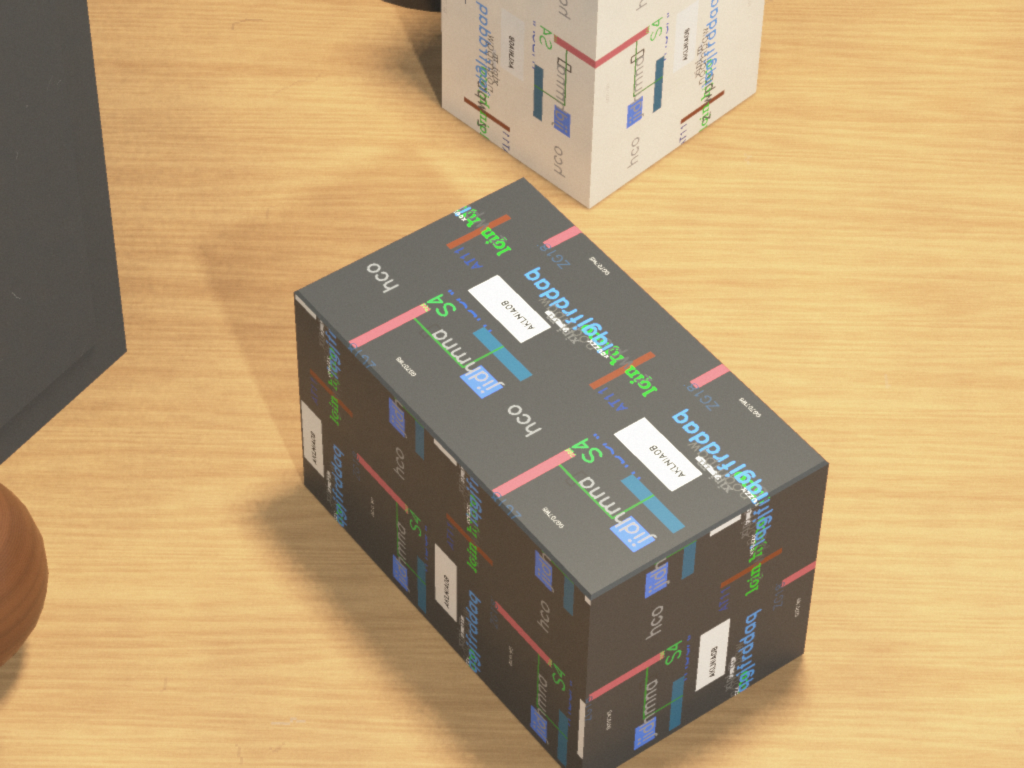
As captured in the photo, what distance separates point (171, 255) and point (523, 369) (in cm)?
16.5

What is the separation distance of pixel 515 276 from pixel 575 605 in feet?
0.321

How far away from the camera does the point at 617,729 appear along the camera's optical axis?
734 millimetres

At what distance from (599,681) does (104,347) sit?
0.140 metres

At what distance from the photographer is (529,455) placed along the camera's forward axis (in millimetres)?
717

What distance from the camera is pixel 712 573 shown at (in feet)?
2.349

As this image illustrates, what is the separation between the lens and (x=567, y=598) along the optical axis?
0.699m

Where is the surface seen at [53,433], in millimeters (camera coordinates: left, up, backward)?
(121, -13, -818)

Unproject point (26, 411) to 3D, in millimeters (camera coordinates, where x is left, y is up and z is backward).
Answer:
(103, -6, -657)

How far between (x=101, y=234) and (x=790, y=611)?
20.4 cm

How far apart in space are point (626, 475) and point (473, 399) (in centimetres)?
4.3

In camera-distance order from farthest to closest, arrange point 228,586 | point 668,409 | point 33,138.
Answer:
point 228,586
point 668,409
point 33,138

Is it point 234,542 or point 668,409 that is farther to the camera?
point 234,542

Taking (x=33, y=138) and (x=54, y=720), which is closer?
(x=33, y=138)

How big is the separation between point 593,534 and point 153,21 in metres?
0.300

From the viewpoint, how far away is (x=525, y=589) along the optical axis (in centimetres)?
71.6

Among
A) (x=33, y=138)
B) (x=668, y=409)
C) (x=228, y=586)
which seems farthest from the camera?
(x=228, y=586)

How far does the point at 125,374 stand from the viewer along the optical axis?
0.833m

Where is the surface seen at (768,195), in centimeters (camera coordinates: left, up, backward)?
(-7.3, 5.4, -88.4)

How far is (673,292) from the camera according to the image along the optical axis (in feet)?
2.812

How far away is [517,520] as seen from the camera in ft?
2.310

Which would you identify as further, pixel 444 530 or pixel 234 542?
pixel 234 542

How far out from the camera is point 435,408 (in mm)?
727
